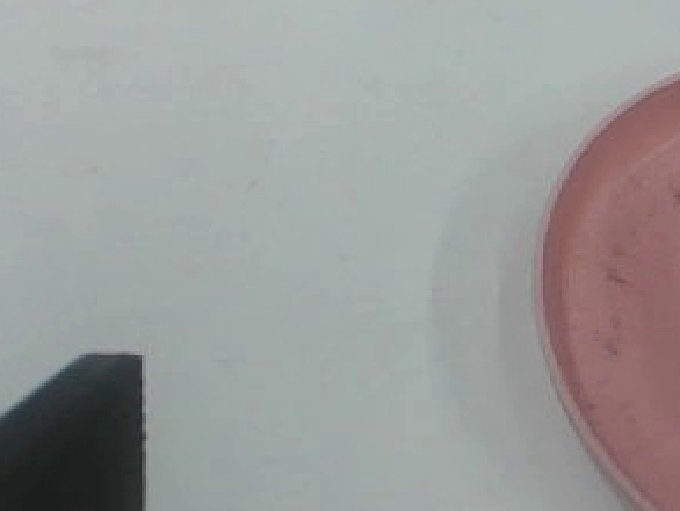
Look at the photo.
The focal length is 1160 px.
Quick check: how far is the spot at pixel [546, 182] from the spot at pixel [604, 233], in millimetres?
Approx. 33 mm.
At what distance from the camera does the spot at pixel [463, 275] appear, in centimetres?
Approx. 40.6 cm.
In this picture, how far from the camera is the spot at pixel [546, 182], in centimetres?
Approx. 42.5 cm.
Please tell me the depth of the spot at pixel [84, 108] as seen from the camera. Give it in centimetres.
Approx. 46.0 cm.
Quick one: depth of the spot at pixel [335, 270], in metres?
Approx. 0.411 m.
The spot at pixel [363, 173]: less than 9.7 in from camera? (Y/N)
N.
